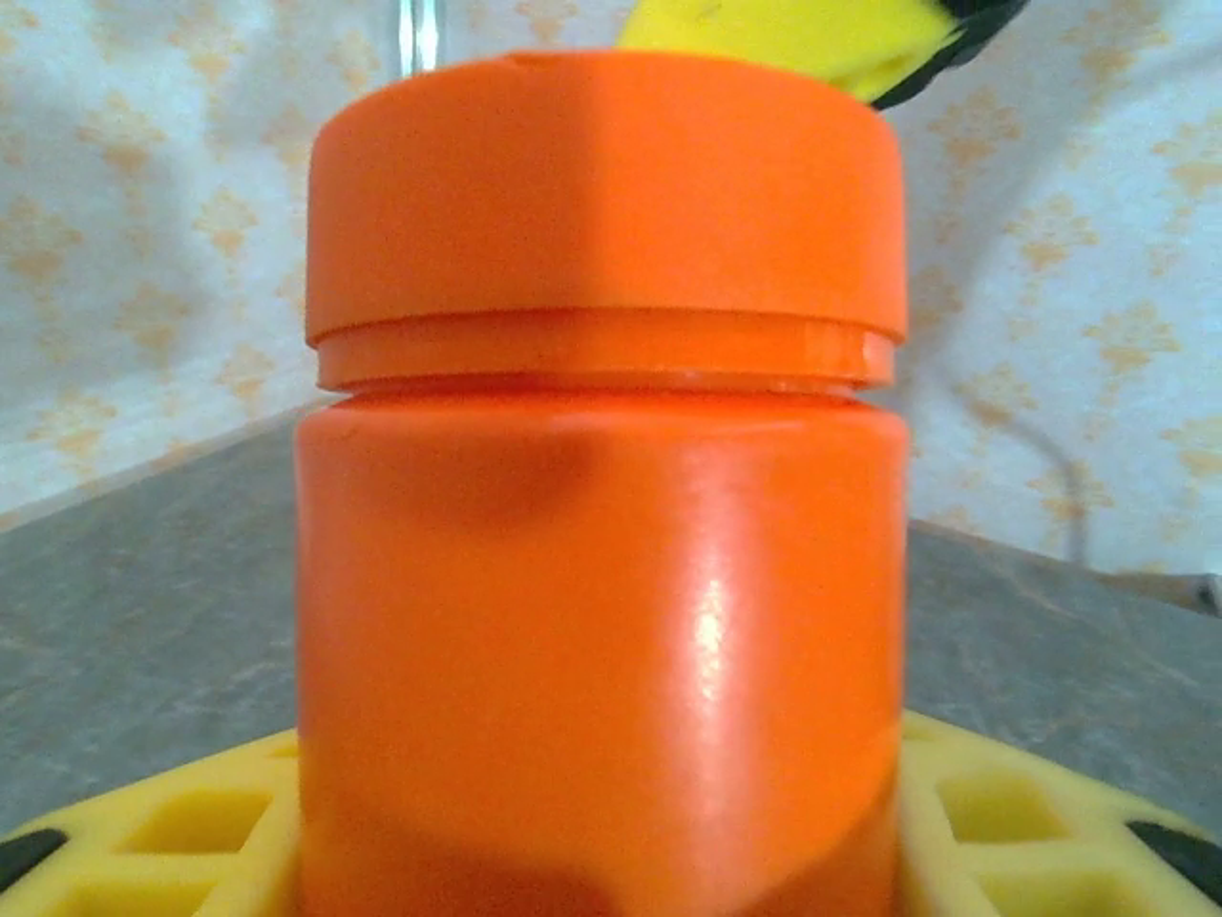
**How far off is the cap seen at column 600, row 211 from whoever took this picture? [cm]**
5.0 cm.

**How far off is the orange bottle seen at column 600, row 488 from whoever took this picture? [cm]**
5.0 cm.

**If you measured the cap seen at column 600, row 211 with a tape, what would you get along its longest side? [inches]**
1.9 in.

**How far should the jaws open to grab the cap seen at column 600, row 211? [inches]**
0.8 in.

